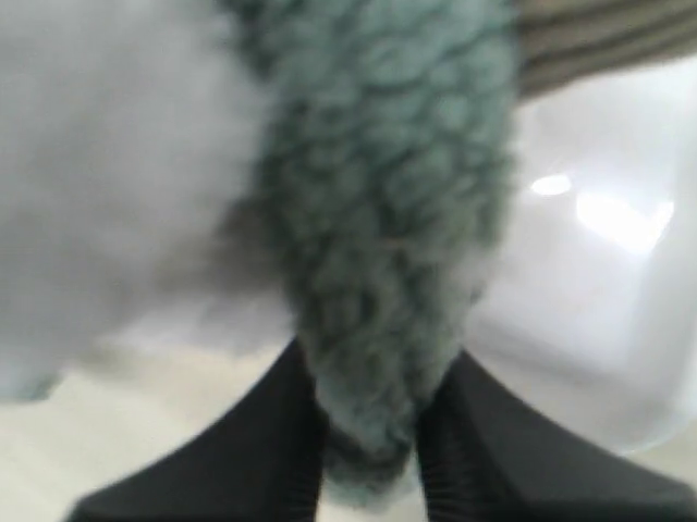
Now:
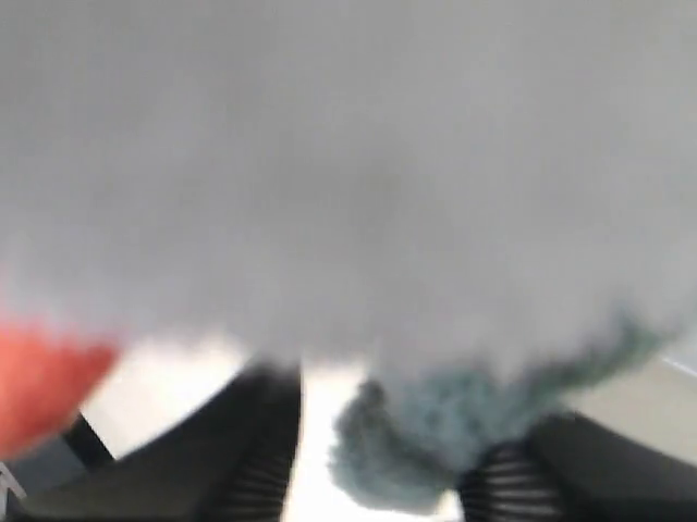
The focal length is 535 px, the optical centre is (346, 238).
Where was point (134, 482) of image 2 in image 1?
on the gripper
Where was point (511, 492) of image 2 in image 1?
on the gripper
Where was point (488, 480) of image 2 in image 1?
on the gripper
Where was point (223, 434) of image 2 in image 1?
on the gripper
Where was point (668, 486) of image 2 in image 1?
on the gripper
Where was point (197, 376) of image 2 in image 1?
out of view
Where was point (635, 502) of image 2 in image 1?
on the gripper
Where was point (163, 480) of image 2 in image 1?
on the gripper
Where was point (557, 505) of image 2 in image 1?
on the gripper
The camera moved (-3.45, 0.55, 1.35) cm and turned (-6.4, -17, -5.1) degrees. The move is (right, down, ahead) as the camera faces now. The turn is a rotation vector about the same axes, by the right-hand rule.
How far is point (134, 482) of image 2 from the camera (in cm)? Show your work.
In image 1: it moves with the camera, so can't triangulate
Estimated depth ≈ 6.1 cm
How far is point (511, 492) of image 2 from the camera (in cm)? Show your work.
In image 1: it moves with the camera, so can't triangulate
Estimated depth ≈ 6.6 cm
